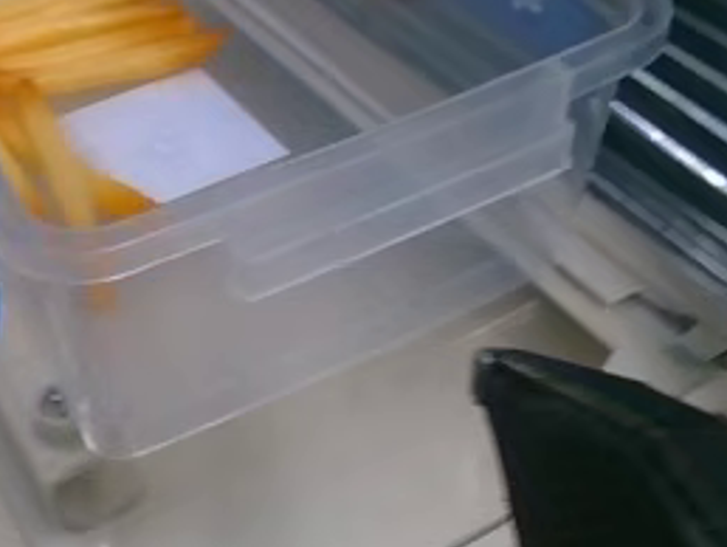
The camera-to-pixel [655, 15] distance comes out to 23.0 centimetres.
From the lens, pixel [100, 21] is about 32.5 centimetres away.
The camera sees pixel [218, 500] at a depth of 24.4 centimetres.
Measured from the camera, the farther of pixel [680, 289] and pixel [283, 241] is pixel [680, 289].
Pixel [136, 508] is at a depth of 24.1 centimetres.
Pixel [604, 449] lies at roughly 8.2 centimetres from the camera.
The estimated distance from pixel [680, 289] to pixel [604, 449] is 18.5 centimetres.
